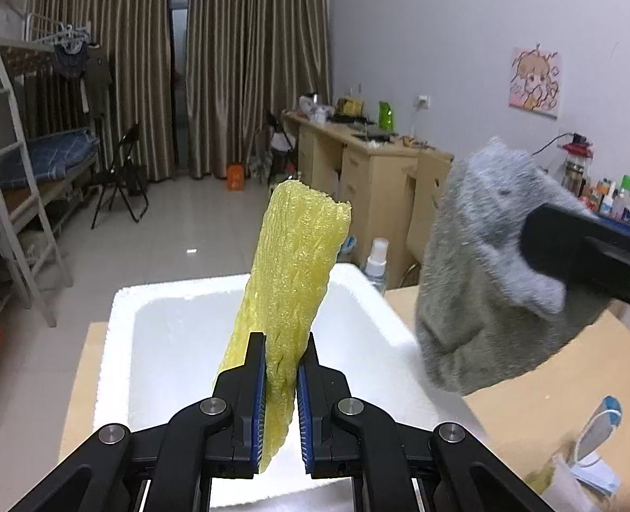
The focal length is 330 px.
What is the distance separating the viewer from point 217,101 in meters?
2.904

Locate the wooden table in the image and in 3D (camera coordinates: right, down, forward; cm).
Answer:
(544, 397), at (30.1, 17.7, 31.9)

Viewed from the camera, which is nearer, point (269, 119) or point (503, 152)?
point (503, 152)

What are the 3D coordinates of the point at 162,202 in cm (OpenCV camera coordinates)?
(-135.2, -48.6, 269.8)

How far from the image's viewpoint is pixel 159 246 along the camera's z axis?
202.2 cm

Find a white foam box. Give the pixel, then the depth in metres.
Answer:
(179, 340), 0.211 metres

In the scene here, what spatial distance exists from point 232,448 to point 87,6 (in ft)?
12.503

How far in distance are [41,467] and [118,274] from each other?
1242 mm

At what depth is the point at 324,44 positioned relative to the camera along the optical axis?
2.967 metres

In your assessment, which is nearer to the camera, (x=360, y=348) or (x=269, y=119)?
(x=360, y=348)

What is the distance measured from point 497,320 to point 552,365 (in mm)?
430

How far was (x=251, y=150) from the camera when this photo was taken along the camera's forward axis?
3.172m

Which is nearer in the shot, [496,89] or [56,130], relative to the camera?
[496,89]

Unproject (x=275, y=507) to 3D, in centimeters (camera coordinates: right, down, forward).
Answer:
(-1.2, 9.2, 9.4)

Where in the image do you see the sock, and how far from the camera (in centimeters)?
[485, 280], 8.1 centimeters

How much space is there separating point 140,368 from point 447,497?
15.8 centimetres

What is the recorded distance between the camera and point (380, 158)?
5.150 feet

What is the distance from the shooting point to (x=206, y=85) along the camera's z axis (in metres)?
2.827

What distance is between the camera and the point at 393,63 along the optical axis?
210.1 cm

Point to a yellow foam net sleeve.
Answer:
[293,270]

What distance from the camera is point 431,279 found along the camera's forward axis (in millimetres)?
106
